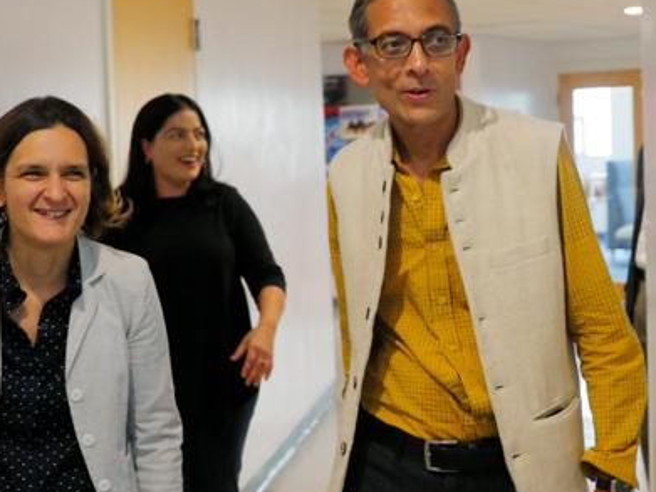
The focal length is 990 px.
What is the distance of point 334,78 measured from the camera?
9182mm

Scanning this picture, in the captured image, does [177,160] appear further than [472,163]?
Yes

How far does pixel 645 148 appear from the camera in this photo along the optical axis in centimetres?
256

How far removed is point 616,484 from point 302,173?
12.9 feet

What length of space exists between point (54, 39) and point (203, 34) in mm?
1181

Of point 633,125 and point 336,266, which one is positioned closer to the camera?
point 336,266

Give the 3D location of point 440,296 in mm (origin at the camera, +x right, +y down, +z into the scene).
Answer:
(180, 81, 1586)

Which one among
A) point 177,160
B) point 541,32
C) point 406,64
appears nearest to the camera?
point 406,64

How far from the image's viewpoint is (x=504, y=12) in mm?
7361

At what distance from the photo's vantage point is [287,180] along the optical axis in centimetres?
494

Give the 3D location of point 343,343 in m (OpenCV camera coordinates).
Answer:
(0.03, 0.18, 1.79)

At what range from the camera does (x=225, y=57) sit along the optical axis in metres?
4.01

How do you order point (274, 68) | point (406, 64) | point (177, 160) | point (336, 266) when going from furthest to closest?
point (274, 68), point (177, 160), point (336, 266), point (406, 64)

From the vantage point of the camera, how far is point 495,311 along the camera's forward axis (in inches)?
59.9

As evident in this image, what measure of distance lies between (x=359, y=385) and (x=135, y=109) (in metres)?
1.76

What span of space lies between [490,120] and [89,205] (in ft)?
2.37

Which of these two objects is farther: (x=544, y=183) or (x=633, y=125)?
(x=633, y=125)

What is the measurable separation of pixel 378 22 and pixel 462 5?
5.60 m

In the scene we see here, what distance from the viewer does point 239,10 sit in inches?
166

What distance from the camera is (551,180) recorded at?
5.06 feet

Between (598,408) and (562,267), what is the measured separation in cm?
22

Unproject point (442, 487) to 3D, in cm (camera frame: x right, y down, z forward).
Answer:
(18, 38, 157)

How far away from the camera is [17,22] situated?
7.97 ft
